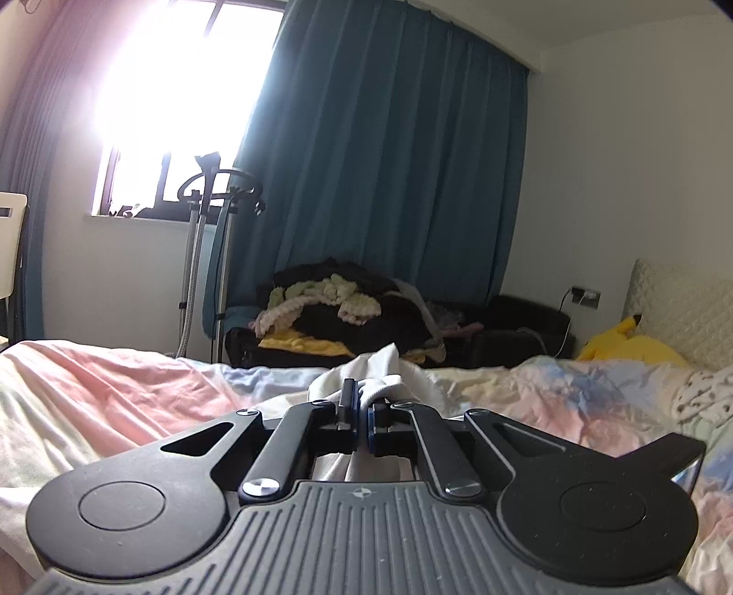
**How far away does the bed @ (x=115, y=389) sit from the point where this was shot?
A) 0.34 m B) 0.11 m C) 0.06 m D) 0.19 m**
A

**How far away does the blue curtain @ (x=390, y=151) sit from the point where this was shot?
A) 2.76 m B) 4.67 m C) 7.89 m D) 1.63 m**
D

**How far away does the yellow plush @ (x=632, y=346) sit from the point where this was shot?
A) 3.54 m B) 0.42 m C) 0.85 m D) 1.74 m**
C

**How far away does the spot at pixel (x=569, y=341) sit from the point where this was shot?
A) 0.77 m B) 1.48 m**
B

